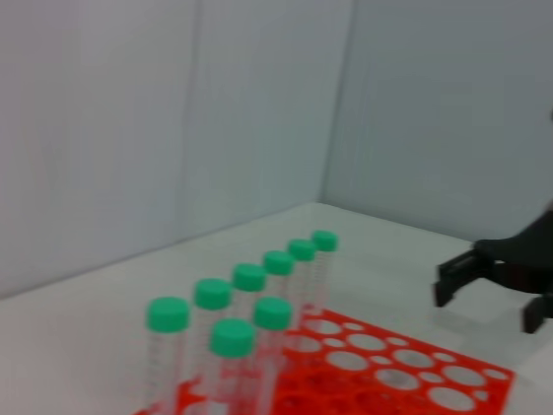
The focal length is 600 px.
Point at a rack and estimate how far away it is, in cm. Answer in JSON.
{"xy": [462, 389], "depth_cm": 40.0}
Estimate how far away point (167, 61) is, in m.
0.621
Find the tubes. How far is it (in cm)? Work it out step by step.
Pixel: (234, 340)
Endpoints: (202, 381), (240, 389)
Span in the image = sqrt((240 - 202)^2 + (389 - 381)^2) = 39 px
True span: about 1.9 cm
Depth = focal length * true span / span in the image = 600 * 1.9 / 39 = 29.2 cm
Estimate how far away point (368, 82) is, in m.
0.958
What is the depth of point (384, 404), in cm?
37.8
